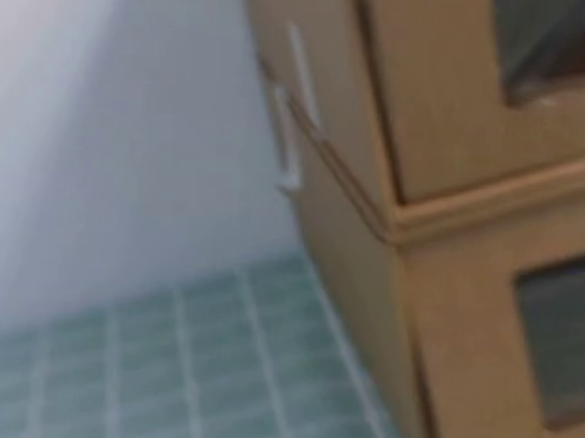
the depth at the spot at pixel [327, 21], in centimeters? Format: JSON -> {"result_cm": 45}
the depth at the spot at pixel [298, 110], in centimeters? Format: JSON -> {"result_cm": 60}
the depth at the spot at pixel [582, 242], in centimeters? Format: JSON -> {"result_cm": 45}
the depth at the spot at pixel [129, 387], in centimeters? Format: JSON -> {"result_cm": 67}
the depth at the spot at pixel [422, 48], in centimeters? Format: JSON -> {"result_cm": 41}
